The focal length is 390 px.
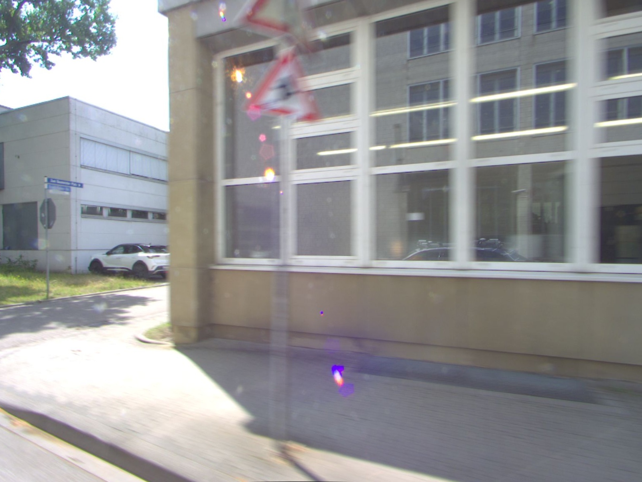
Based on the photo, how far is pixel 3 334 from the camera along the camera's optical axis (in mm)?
6451

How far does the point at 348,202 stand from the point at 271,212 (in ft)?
11.0

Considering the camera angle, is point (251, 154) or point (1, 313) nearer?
point (251, 154)

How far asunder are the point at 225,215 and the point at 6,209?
20223 millimetres

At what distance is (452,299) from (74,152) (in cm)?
1875

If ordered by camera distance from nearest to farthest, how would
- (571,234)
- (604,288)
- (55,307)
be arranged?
(604,288) → (571,234) → (55,307)

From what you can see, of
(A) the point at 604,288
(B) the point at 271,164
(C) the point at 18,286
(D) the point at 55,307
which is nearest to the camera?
(A) the point at 604,288

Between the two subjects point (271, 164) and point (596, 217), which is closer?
point (596, 217)

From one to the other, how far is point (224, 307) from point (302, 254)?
144cm

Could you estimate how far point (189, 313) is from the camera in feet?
18.4

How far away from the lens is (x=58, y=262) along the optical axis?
1782 cm

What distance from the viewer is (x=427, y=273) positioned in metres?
4.74

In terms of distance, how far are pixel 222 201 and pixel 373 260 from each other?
2502mm

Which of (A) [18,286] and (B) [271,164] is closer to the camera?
(B) [271,164]

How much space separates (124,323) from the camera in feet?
24.6

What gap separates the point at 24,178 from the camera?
18.7m

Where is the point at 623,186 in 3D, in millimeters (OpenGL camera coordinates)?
(6128, 1070, -8415)

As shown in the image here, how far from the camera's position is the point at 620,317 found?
13.4 ft

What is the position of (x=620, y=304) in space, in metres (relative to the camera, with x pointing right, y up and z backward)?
(2.96, -0.60, -4.08)

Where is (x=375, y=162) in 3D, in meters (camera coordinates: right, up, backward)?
(0.70, 0.98, -5.21)

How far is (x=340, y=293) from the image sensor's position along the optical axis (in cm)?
515

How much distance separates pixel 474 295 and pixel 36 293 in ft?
39.8

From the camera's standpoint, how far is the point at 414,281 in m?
4.80
